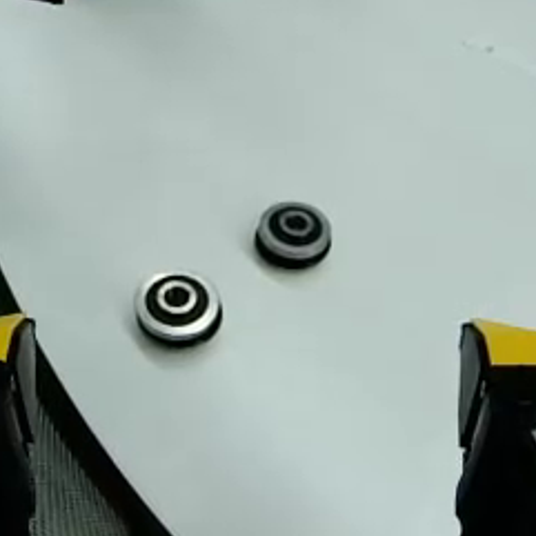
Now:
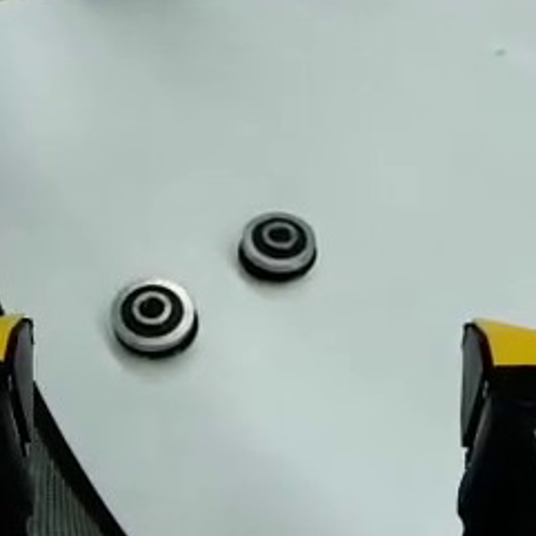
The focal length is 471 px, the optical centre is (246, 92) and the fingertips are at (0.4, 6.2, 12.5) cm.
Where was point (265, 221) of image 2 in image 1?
[281, 209]
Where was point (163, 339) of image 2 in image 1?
[189, 327]
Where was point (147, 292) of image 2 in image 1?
[171, 282]
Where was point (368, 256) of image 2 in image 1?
[376, 246]
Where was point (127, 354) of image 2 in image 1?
[153, 344]
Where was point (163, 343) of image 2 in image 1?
[189, 332]
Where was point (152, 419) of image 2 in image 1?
[178, 409]
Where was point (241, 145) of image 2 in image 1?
[247, 139]
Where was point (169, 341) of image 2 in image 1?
[195, 329]
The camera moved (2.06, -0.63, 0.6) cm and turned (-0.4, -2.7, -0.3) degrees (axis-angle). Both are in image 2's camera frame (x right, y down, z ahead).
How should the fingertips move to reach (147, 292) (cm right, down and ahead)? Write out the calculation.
Same point in image 1: (171, 282)
Lens distortion: noticeable, but triangulation still works here
Corrected for the turn = (171, 282) rotated by (0.4, 2.7, 0.3) degrees = (193, 277)
Disparity in x = 193 - 147 = 46 px
Pixels from centre = 193 - 246 = -53 px
Depth = (focal length * move right - pixels from centre * move ahead) / disparity = (471 * 2.06 - (-53) * 0.6) / 46 = (970.26 - (-31.8)) / 46 = 1002.06 / 46 = 21.8 cm
Right of the camera ~ -4.9 cm
Down from the camera ~ 10.0 cm
Offset = (right, down, depth) - fingertips = (-4.9, 10.0, 21.8) - (0.4, 6.2, 12.5) = (-5.3, 3.8, 9.3) cm
Between the fingers? no
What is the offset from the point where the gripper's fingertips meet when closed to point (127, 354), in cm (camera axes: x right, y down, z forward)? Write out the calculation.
Same point in image 1: (153, 344)
Lens distortion: too large to triangulate
Estimated depth ~ 20.2 cm
Right of the camera ~ -5.9 cm
Down from the camera ~ 13.0 cm
Offset = (right, down, depth) - fingertips = (-5.9, 13.0, 20.2) - (0.4, 6.2, 12.5) = (-6.3, 6.8, 7.7) cm
Between the fingers? no
